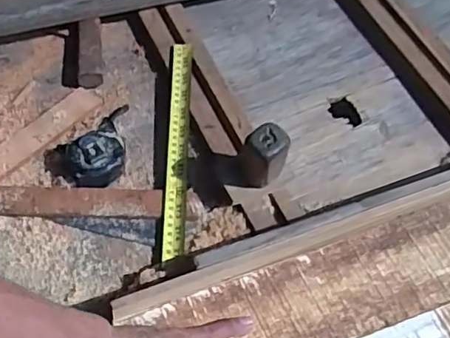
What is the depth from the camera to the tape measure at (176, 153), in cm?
63.5
